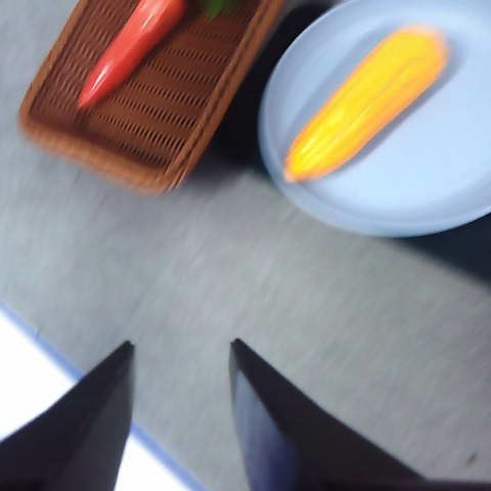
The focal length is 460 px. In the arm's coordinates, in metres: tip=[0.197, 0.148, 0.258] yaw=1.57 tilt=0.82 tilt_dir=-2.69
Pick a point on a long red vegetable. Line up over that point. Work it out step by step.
Long red vegetable: pixel (126, 46)
Spot straight below the gripper: (320, 392)
Error right in the image ≈ -0.135 m
Error up in the image ≈ 0.299 m
Image right, in the arm's axes = (cos(yaw), sin(yaw)) = (cos(1.57), sin(1.57)) = (0.001, 1.000)
Image up, in the arm's axes = (-sin(yaw), cos(yaw)) = (-1.000, 0.001)
Move = error right × image right + error up × image up = -0.135 × (0.001, 1.000) + 0.299 × (-1.000, 0.001) = (-0.299, -0.135) m
Target = tip + move = (0.197, 0.148) + (-0.299, -0.135) = (-0.102, 0.013) m
Distance to move = √((-0.299)² + (-0.135)²) = 0.328 m
Lined up before the move (within 0.02 m)? 0.328 ≥ 0.02, so no
